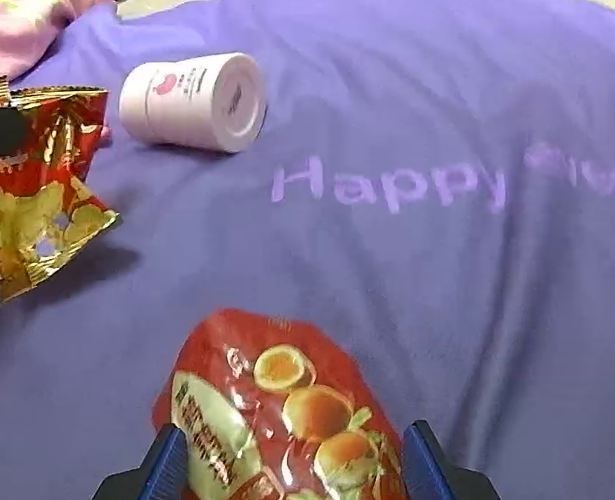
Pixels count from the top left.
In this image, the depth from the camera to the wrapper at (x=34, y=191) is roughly 0.152 meters.
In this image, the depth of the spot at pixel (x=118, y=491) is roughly 0.076 meters.
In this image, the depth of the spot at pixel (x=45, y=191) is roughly 0.155 meters.
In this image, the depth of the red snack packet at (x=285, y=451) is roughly 0.104 meters.
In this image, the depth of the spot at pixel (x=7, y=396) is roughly 0.136 meters.
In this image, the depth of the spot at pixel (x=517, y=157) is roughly 0.200 meters.
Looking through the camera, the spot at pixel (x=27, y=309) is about 0.164 meters away.
